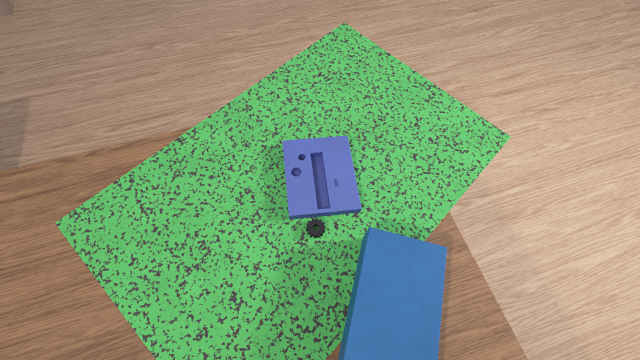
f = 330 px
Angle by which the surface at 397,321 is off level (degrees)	0 deg
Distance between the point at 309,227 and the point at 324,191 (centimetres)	6.9 cm
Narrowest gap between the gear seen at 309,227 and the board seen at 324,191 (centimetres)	0.5 cm
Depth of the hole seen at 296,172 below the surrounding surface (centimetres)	1.0 cm
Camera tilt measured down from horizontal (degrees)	64 deg
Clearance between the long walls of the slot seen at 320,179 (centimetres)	2.1 cm
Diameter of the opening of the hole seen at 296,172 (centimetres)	1.7 cm
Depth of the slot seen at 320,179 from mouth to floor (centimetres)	1.3 cm
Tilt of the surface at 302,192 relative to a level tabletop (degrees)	0 deg
